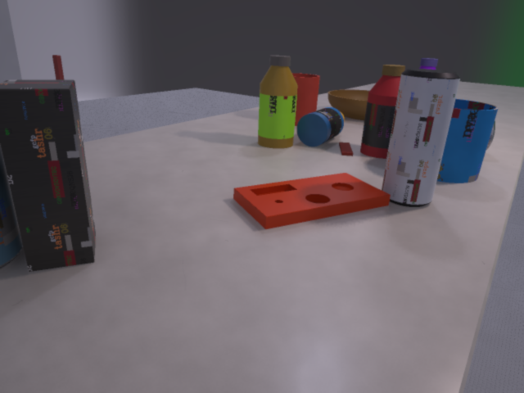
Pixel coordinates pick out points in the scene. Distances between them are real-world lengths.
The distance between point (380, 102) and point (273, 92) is 6 inches.
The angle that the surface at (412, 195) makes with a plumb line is 0°.
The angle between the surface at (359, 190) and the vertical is 90°.
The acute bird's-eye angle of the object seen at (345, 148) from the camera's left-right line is 83°.
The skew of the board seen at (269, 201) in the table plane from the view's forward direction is 62°.
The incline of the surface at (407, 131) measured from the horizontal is 90°.
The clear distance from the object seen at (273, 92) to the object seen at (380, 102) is 4 inches.
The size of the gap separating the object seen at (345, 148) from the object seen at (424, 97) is 5 inches.
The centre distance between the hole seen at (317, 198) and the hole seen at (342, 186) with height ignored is 2 inches.
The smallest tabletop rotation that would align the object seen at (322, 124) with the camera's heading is 29°.
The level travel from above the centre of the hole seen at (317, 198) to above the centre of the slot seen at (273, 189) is 2 inches.
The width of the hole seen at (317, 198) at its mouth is 1 inch.
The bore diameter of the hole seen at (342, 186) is 1 inch.
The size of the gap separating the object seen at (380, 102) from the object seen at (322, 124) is 2 inches.
